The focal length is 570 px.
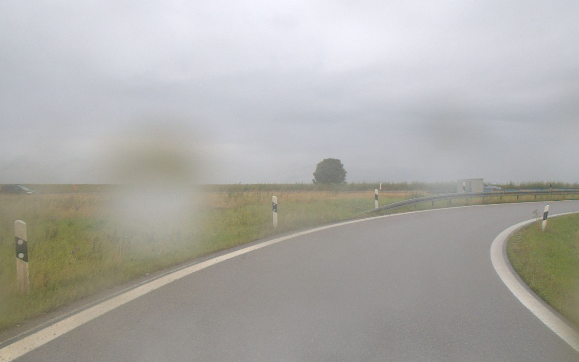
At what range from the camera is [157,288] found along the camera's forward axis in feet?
25.9

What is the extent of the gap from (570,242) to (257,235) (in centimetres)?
906

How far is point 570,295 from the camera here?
8.36 meters

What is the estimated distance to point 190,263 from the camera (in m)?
10.4

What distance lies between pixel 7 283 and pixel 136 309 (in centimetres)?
304

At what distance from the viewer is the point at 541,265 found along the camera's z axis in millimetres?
10994

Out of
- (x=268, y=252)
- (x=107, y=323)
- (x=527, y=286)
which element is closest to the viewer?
(x=107, y=323)

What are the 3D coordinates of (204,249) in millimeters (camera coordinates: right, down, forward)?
(-1740, 1333, 11578)

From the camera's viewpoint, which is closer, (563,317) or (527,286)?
(563,317)

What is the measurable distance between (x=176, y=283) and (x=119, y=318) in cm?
205

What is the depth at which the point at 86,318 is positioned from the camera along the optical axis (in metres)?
6.10

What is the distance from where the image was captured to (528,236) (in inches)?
627

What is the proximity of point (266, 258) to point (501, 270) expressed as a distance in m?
4.46

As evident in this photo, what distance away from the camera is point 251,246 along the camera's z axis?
12889 millimetres

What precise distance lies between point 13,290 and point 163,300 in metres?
1.76

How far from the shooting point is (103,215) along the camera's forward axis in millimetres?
20284

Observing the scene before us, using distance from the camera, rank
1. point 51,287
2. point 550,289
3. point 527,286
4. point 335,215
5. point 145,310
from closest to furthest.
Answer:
point 145,310 → point 51,287 → point 550,289 → point 527,286 → point 335,215

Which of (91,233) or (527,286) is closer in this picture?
(527,286)

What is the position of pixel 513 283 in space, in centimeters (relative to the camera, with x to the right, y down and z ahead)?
(368, 160, 925)

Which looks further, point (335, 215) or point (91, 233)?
point (335, 215)

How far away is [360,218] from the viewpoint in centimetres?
2148

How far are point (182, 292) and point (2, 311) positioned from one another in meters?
2.20

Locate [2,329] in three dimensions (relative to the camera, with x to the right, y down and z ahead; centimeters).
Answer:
(-281, 139, 559)
